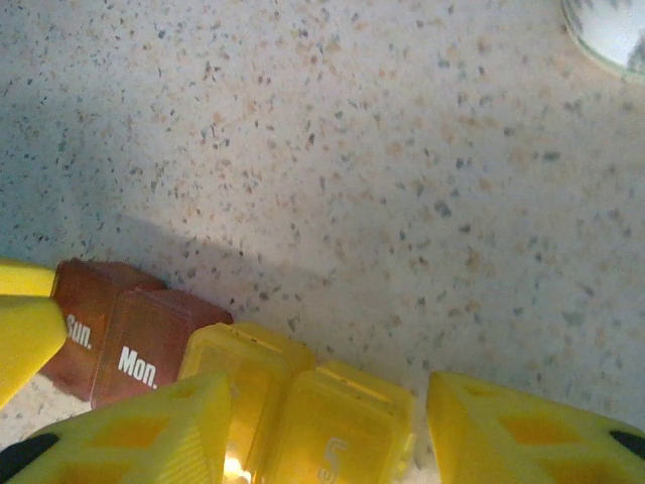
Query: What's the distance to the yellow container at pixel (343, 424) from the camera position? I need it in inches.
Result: 3.4 inches
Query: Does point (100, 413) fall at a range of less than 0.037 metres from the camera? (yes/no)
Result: No
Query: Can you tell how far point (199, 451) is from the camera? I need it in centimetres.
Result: 7.2 centimetres
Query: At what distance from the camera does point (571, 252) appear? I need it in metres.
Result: 0.093 metres
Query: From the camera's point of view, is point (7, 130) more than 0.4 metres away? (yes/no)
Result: No
